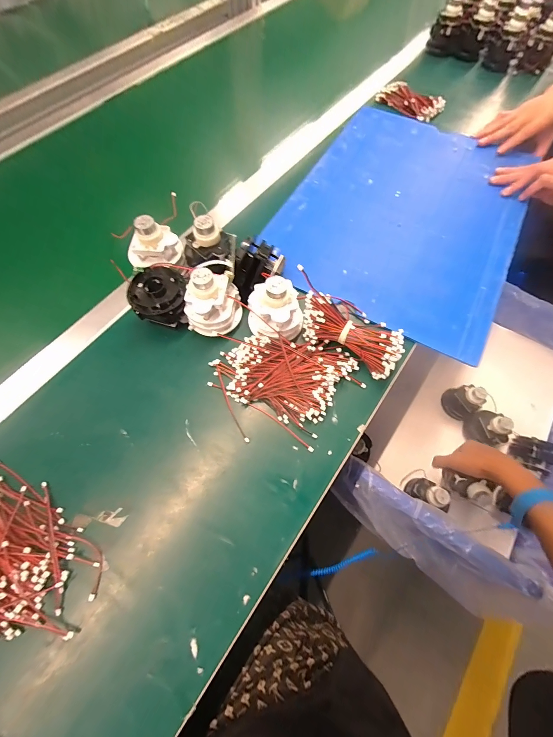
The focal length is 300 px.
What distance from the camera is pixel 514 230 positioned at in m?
0.474

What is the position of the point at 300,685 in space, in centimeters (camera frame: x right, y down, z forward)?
(2.7, 36.7, 34.3)

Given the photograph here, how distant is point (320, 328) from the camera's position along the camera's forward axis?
0.367 m

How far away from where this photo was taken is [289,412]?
34.9cm

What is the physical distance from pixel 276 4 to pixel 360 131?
2.097 ft

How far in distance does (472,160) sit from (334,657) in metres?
0.821

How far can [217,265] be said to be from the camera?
371 millimetres

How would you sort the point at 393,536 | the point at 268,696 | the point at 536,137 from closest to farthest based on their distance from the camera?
the point at 268,696
the point at 393,536
the point at 536,137

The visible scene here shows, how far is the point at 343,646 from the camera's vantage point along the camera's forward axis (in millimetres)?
394

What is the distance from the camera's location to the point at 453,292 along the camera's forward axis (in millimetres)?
430

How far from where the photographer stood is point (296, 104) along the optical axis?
3.383ft

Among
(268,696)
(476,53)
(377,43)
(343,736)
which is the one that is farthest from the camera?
(377,43)

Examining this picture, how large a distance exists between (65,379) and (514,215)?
72.0cm

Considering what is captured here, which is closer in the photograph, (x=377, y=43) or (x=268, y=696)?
(x=268, y=696)

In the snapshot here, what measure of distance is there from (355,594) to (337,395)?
32.45 inches

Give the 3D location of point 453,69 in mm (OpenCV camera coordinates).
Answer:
(425, -718, 712)

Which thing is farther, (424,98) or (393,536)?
(424,98)

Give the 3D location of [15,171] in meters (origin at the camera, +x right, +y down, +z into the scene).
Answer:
(-0.514, -0.388, 0.583)

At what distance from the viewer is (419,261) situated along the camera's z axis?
448 millimetres

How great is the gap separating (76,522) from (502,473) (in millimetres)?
549

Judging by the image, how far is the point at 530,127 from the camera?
0.532 meters

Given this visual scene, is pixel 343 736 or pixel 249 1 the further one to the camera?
pixel 249 1

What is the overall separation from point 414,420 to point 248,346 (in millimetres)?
462
